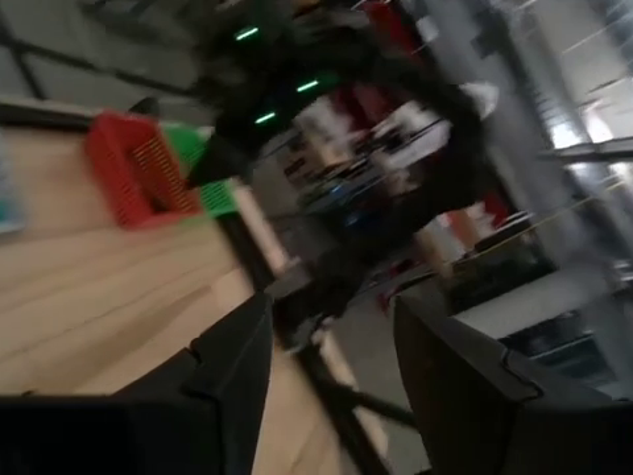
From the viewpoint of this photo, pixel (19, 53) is 170.9cm away.
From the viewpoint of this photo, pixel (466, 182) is 57.5cm away.
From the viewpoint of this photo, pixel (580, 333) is 469.1cm away.
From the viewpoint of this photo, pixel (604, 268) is 449.9cm away.
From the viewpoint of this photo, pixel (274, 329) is 72.5cm away.
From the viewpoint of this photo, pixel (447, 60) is 425.1cm away.
